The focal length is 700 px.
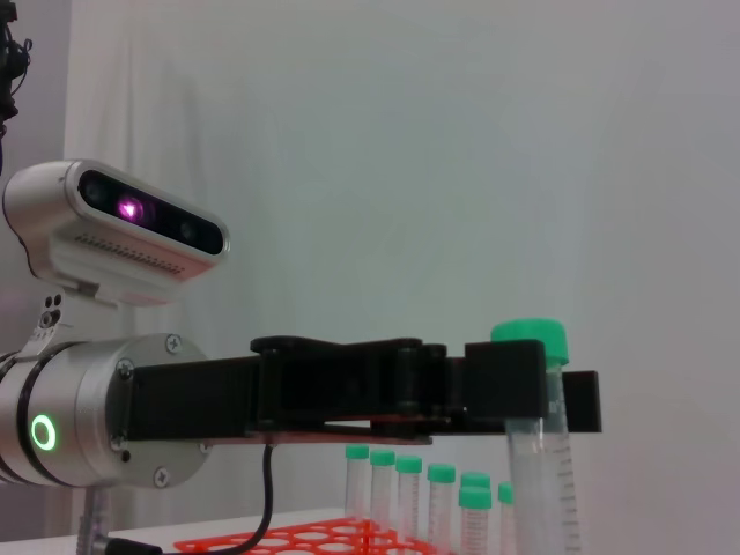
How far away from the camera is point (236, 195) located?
95.4cm

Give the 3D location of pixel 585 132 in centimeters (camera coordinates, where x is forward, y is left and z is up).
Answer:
(61.2, -18.1, 12.8)

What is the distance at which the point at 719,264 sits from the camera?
0.52 metres

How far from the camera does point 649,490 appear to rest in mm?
554

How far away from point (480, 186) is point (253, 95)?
0.40 meters

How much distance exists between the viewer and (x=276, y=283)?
0.89 metres

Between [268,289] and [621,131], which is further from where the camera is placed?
[268,289]

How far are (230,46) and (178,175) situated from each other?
205 millimetres

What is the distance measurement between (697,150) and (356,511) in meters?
0.42

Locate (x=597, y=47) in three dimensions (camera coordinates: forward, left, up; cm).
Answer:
(61.2, -19.0, 20.0)

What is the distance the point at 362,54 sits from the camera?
2.655ft

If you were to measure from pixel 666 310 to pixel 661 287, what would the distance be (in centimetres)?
1.8

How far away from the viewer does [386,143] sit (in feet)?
2.54

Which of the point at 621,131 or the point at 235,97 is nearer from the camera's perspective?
the point at 621,131

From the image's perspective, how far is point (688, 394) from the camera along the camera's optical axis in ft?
1.74

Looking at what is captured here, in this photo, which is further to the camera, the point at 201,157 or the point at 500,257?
the point at 201,157

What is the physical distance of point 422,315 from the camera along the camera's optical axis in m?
0.73
